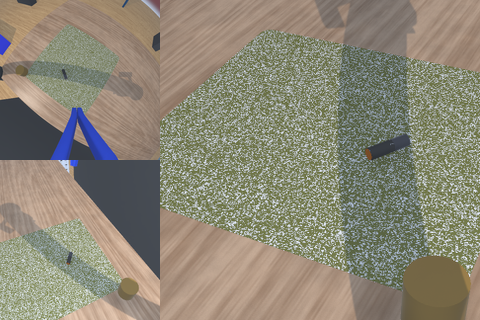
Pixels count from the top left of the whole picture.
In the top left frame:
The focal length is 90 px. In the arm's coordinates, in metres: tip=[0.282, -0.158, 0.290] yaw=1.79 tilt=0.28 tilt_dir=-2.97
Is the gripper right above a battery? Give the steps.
Battery: pixel (64, 74)
Where the gripper would land: (71, 96)
Offset right in the image ≈ -0.033 m
Offset up in the image ≈ 0.106 m
Image right, in the arm's axes = (cos(yaw), sin(yaw)) = (cos(1.79), sin(1.79)) = (-0.217, 0.976)
Image up, in the arm's axes = (-sin(yaw), cos(yaw)) = (-0.976, -0.217)
Move = offset right · image right + offset up · image up = -0.033 · (-0.217, 0.976) + 0.106 · (-0.976, -0.217) = (-0.096, -0.055) m
Goal = tip + move = (0.282, -0.158) + (-0.096, -0.055) = (0.186, -0.213) m
Length of the move = √((-0.096)² + (-0.055)²) = 0.111 m
Lined up (within 0.02 m)? 0.111 ≥ 0.02, so no
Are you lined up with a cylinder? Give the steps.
Cylinder: pixel (21, 70)
Where the gripper would land: (71, 96)
Offset right in the image ≈ -0.243 m
Offset up in the image ≈ 0.120 m
Image right, in the arm's axes = (cos(yaw), sin(yaw)) = (cos(1.79), sin(1.79)) = (-0.217, 0.976)
Image up, in the arm's axes = (-sin(yaw), cos(yaw)) = (-0.976, -0.217)
Move = offset right · image right + offset up · image up = -0.243 · (-0.217, 0.976) + 0.120 · (-0.976, -0.217) = (-0.064, -0.263) m
Goal = tip + move = (0.282, -0.158) + (-0.064, -0.263) = (0.218, -0.421) m
Length of the move = √((-0.064)² + (-0.263)²) = 0.271 m
Lined up (within 0.02 m)? 0.271 ≥ 0.02, so no
